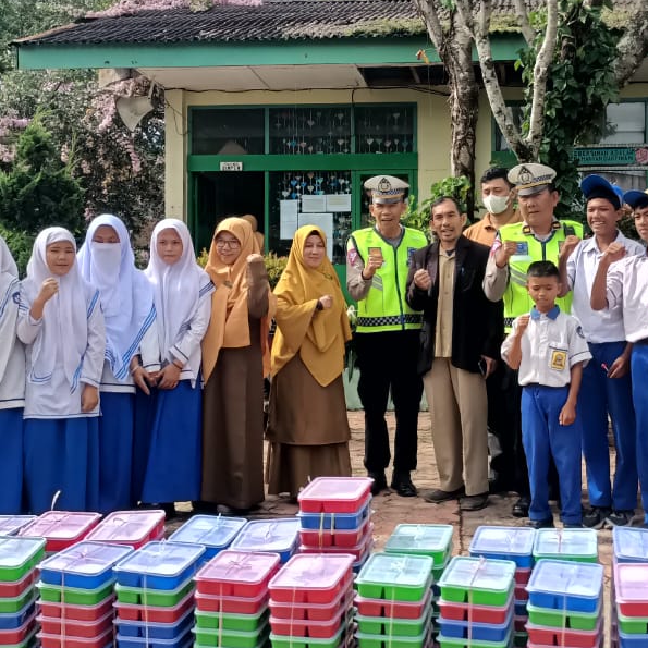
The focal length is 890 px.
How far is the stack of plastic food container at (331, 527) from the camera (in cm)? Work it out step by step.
Edge pixels: (354, 476), (354, 567)
Real size: about 31.7 cm
Apparent size = 567 - 476 = 91 px
Depth = focal length * real size / apparent size = 890 * 31.7 / 91 = 310.0 cm
